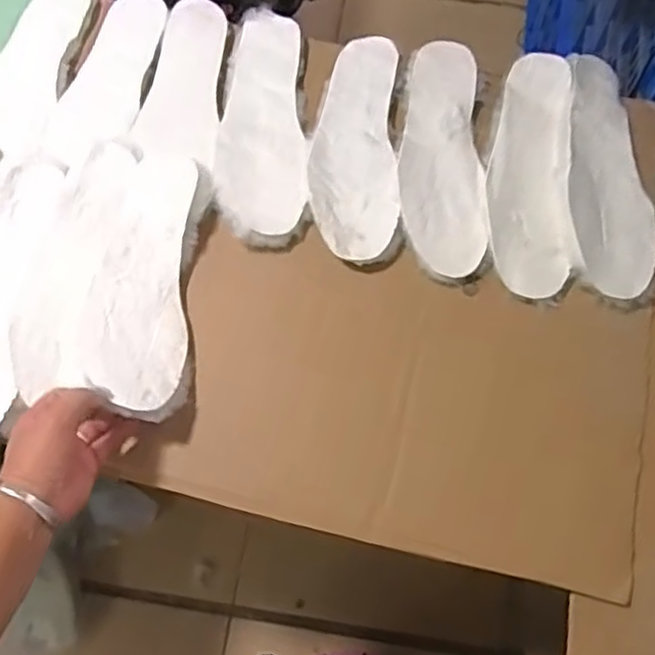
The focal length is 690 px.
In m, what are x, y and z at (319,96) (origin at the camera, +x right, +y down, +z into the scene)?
(-0.009, -0.244, 0.735)

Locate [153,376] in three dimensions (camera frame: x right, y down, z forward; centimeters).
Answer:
(-14.8, 4.2, 58.1)

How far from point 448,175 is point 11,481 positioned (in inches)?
18.61

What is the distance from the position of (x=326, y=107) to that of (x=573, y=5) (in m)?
0.79

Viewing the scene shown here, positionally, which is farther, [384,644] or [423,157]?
[384,644]

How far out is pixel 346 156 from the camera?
686mm

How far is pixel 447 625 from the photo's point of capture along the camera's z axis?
1202 mm

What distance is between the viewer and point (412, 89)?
0.72 m

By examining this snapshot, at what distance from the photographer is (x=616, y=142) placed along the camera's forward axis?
0.70 metres

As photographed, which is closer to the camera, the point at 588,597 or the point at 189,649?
the point at 588,597

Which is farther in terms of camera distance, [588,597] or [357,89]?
[357,89]

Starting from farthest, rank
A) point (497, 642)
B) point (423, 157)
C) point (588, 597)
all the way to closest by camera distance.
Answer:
point (497, 642) > point (423, 157) > point (588, 597)

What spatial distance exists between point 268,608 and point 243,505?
73.3 centimetres

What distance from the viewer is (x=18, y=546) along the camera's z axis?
0.45m

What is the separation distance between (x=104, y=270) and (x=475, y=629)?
93.8 centimetres

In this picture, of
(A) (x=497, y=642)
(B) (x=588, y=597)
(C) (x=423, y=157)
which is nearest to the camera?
(B) (x=588, y=597)

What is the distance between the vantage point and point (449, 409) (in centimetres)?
61.5

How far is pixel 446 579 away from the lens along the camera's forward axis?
122.5 cm

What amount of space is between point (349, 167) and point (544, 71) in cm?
23.2

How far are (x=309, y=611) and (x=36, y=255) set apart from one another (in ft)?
2.81

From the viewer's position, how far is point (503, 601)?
1195mm

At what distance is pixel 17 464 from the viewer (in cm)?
48.5

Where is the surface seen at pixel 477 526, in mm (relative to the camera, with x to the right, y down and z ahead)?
(127, 169, 578)
